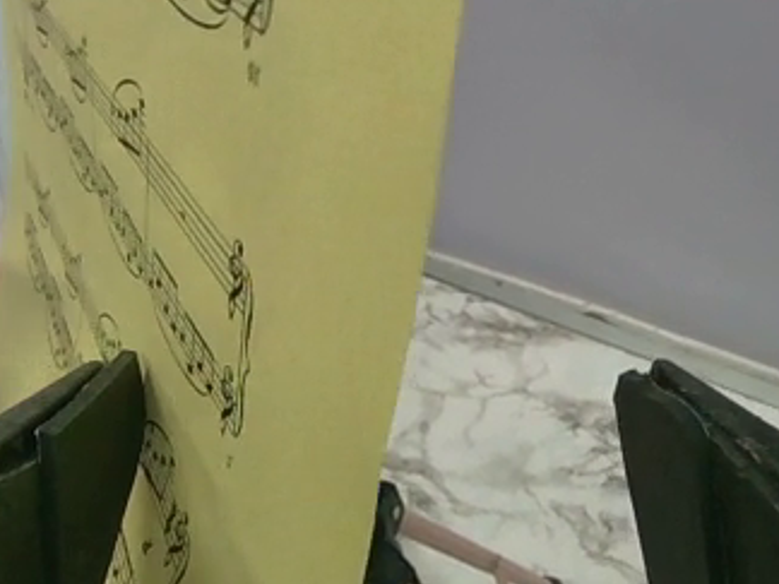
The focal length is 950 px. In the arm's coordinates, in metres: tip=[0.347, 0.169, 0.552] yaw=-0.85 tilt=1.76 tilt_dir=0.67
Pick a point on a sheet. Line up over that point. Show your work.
Sheet: at (248, 37)
Spot straight below the gripper: (386, 382)
Error right in the image ≈ 0.004 m
Error up in the image ≈ -0.008 m, ignoring height (the point only appears above the landing spot because of the viewpoint)
Image right, in the arm's axes = (cos(yaw), sin(yaw)) = (cos(-0.85), sin(-0.85)) = (0.660, -0.751)
Image up, in the arm's axes = (-sin(yaw), cos(yaw)) = (0.751, 0.660)
Move = error right × image right + error up × image up = 0.004 × (0.660, -0.751) + (-0.008) × (0.751, 0.660) = (-0.003, -0.008) m
Target = tip + move = (0.347, 0.169) + (-0.003, -0.008) = (0.344, 0.161) m
Length of the move = √((-0.003)² + (-0.008)²) = 0.009 m
Lined up to begin with (within 0.02 m)? 0.009 < 0.02, so yes
